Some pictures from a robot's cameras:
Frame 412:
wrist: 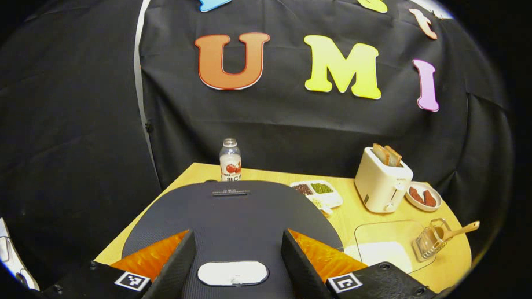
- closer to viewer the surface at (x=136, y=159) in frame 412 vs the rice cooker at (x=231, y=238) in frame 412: The rice cooker at (x=231, y=238) in frame 412.
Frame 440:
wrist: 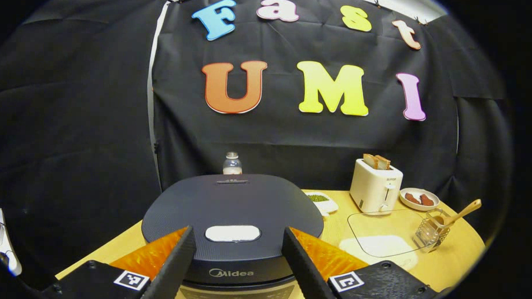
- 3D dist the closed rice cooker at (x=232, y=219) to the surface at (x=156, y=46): 110.4 cm.
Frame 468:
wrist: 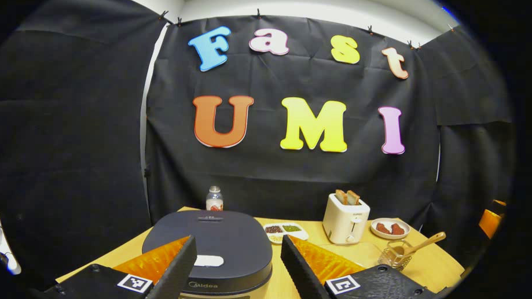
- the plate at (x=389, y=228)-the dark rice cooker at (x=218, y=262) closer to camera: The dark rice cooker.
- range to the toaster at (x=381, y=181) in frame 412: 43.0 cm.
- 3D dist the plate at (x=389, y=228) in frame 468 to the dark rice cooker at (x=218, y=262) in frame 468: 74.7 cm.
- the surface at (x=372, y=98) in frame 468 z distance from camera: 81.8 cm.
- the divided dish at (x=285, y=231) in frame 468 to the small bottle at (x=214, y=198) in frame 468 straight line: 31.0 cm.
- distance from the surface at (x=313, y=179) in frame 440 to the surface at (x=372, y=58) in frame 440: 74.8 cm.
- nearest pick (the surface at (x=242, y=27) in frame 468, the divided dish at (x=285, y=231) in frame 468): The divided dish at (x=285, y=231) in frame 468.
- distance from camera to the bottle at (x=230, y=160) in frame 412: 51.6 cm.
